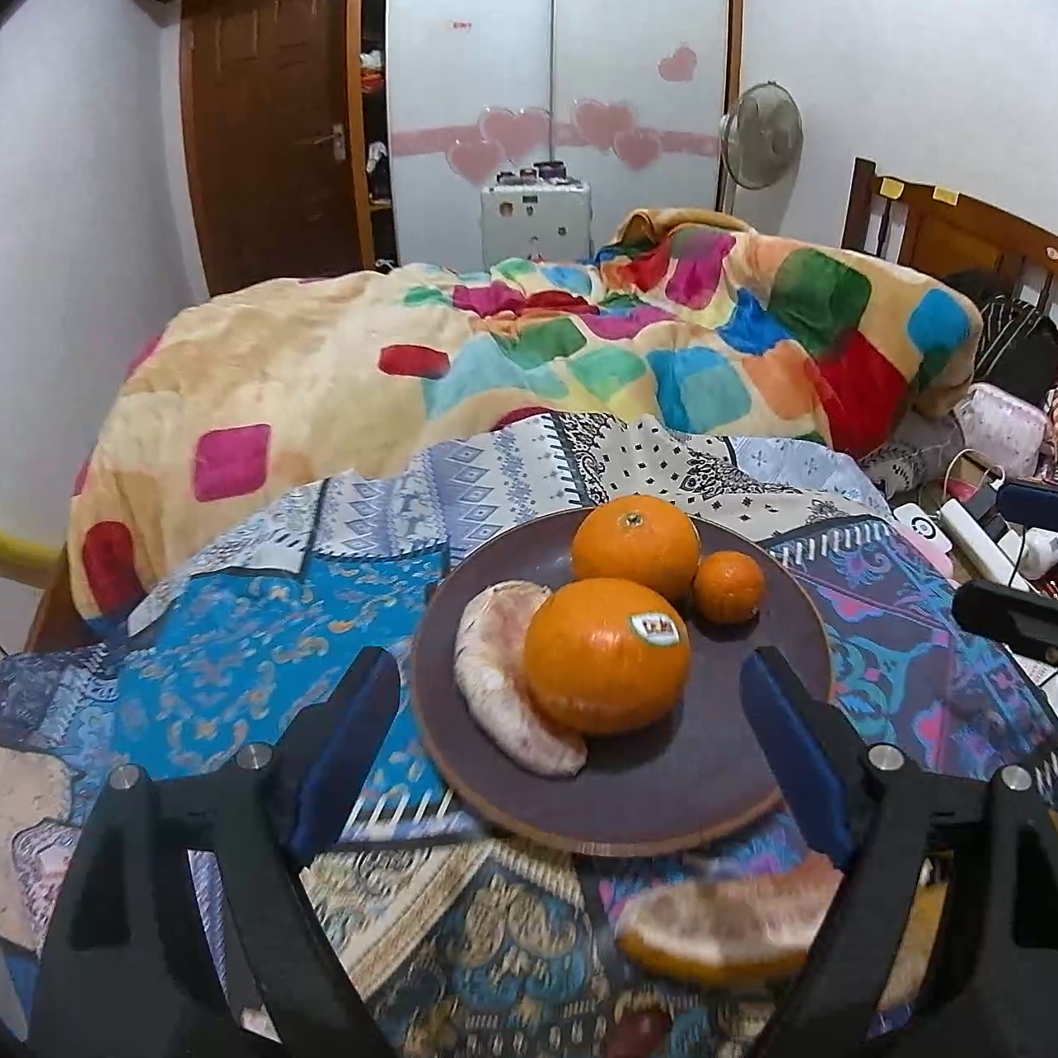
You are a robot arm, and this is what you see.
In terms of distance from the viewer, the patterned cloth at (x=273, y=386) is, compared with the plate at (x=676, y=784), farther.
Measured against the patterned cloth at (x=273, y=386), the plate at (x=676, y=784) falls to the right in the image.
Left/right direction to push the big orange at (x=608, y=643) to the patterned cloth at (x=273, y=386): left.
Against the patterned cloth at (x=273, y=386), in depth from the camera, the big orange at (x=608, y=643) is closer.
